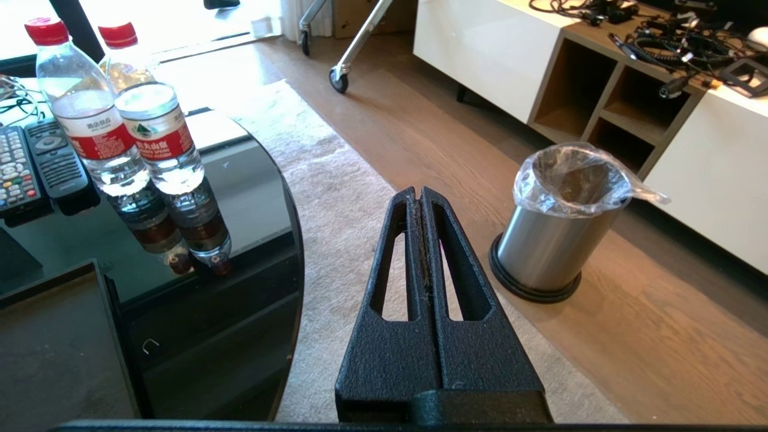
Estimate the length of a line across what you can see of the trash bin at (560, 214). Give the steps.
True size ≈ 38.0 cm
Endpoints: (496, 277), (617, 160)
Size in pixels = √((617 - 496)² + (277 - 160)²) = 168 px
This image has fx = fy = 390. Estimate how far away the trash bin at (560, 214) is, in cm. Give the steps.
Distance from the camera = focal length × true size / size in pixels = 390 × 38.0 / 168 = 88.2 cm
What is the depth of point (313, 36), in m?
1.923
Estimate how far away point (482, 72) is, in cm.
136.4
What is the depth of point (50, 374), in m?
0.356
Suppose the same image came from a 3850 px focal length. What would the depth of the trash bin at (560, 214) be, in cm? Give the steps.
Distance from the camera = focal length × true size / size in pixels = 3850 × 38.0 / 168 = 870.8 cm
